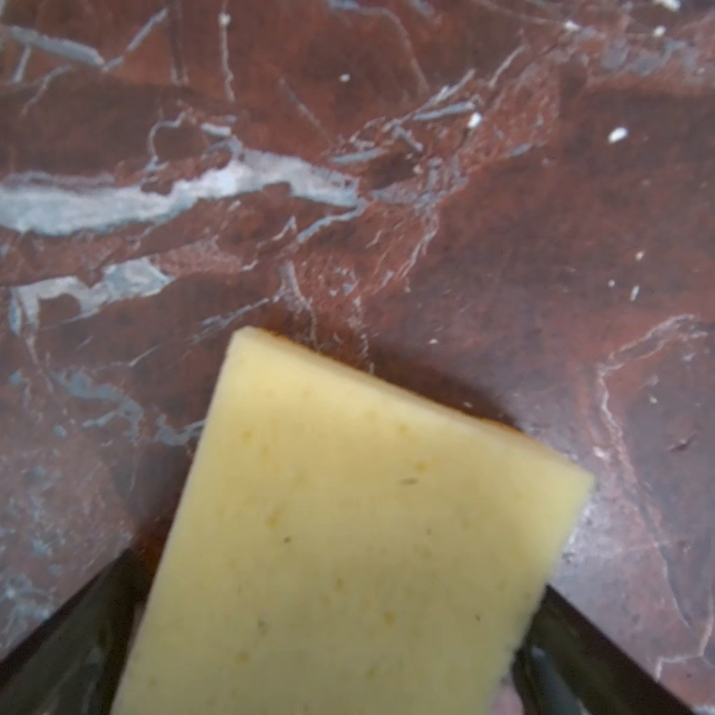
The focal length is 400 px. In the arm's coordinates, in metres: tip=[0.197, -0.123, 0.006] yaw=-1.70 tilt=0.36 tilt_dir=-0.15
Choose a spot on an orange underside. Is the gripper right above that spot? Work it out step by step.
Orange underside: at (340, 526)
Where the gripper would land: (312, 588)
Gap right in the picture ≈ 0.005 m
Gap up in the picture ≈ 0.025 m
Picture right, in the arm's axes = (cos(yaw), sin(yaw)) = (cos(-1.70), sin(-1.70)) = (-0.129, -0.992)
Picture up, in the arm's axes = (-sin(yaw), cos(yaw)) = (0.992, -0.129)
Move = gap right × picture right + gap up × picture up = 0.005 × (-0.129, -0.992) + 0.025 × (0.992, -0.129) = (0.024, -0.008) m
Goal = tip + move = (0.197, -0.123) + (0.024, -0.008) = (0.221, -0.131) m
Distance to move = √(0.024² + (-0.008)²) = 0.025 m
Lined up (within 0.02 m)? 0.025 ≥ 0.02, so no
